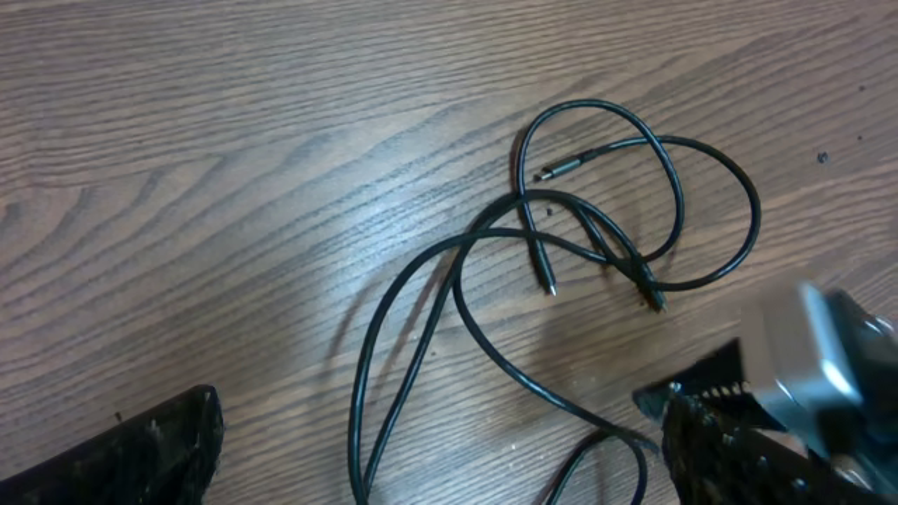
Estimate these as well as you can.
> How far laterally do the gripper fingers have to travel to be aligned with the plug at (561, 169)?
7.1 cm to the right.
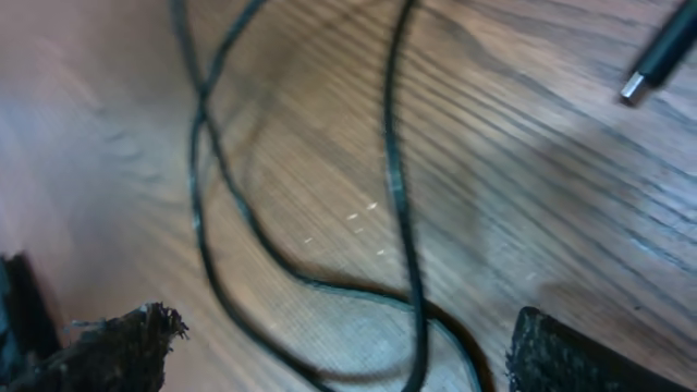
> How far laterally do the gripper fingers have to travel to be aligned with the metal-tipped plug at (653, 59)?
8.9 cm to the right.
